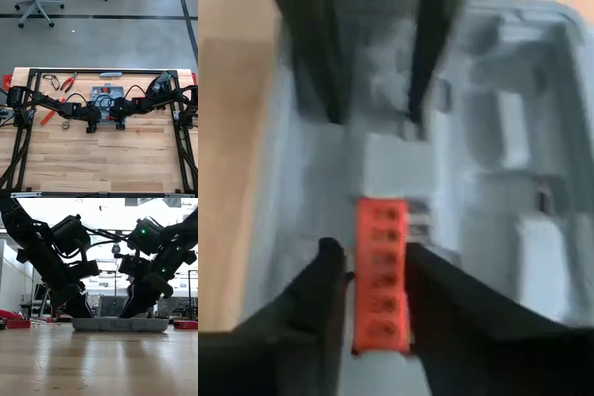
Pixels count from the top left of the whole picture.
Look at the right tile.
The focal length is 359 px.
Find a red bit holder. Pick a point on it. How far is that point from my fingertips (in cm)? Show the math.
Where the fingertips would meet: pixel (379, 260), depth ~ 10.9 cm
Red bit holder: pixel (382, 288), depth ~ 10.4 cm
Ahead = object depth - fingertip depth = 10.4 - 10.9 = -0.5 cm
Right of the fingertips ~ 0.0 cm
Down from the fingertips ~ 0.7 cm
Total distance = sqrt(ahead**2 + right**2 + down**2) = sqrt((-0.5)**2 + 0.0**2 + 0.7**2) = 0.9 cm
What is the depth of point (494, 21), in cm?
15.5
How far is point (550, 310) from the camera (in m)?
0.124
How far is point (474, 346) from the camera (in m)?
0.063
